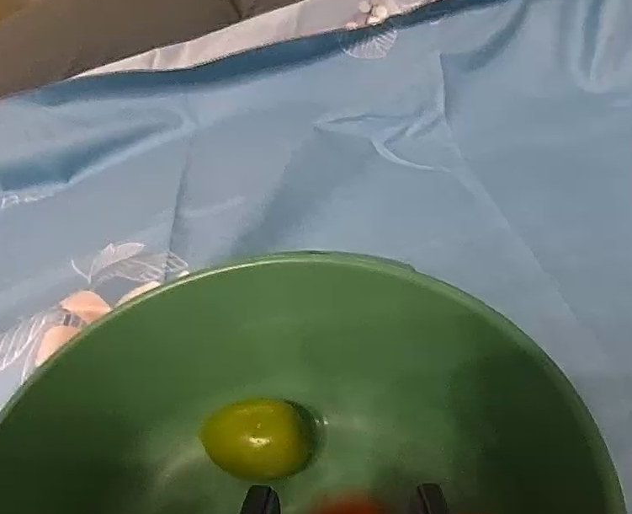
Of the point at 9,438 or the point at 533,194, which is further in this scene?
the point at 533,194

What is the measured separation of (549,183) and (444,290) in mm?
218

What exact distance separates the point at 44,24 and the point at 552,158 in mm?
540

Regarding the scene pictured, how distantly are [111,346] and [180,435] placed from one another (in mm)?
52

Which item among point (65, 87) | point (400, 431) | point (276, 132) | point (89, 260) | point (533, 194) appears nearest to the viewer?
point (400, 431)

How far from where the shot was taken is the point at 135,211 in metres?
0.400

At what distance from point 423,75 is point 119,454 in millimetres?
343

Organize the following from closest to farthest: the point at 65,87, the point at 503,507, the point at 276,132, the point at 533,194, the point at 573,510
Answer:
the point at 573,510
the point at 503,507
the point at 533,194
the point at 276,132
the point at 65,87

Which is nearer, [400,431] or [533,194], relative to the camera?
[400,431]

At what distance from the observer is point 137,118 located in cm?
51.6

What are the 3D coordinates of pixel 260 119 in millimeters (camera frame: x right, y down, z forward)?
(-52, -130, 474)

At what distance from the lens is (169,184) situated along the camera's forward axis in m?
0.416

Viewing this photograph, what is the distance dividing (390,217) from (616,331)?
0.155 meters

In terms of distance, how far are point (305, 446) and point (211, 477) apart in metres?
0.046

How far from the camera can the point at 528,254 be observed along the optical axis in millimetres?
281

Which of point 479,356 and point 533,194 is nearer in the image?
point 479,356

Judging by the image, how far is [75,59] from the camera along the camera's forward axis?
1.591 feet

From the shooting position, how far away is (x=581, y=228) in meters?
0.289

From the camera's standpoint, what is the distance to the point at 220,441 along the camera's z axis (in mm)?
198

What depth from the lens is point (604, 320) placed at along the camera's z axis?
9.08 inches

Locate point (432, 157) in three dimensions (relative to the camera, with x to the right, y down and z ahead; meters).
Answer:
(0.083, -0.075, 0.370)

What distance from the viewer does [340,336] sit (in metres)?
0.193

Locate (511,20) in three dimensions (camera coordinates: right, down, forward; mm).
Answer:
(173, -229, 426)
